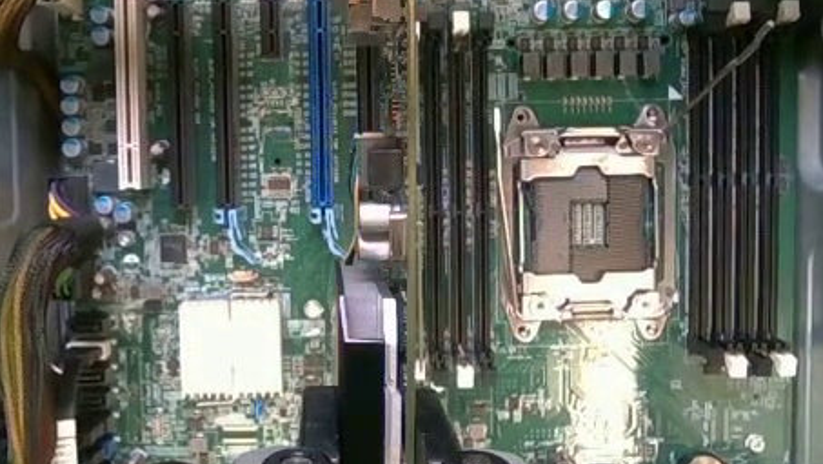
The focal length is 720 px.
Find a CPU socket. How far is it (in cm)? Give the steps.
Position in the image: (587, 191)
Endpoints: (587, 128), (587, 319)
Span in pixels = 319 - 128 = 191 px
True span: about 8.3 cm
Depth = focal length * true span / span in pixels = 720 * 8.3 / 191 = 31.3 cm
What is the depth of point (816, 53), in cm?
29.9
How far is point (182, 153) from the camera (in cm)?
30.6
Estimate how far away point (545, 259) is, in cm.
31.1
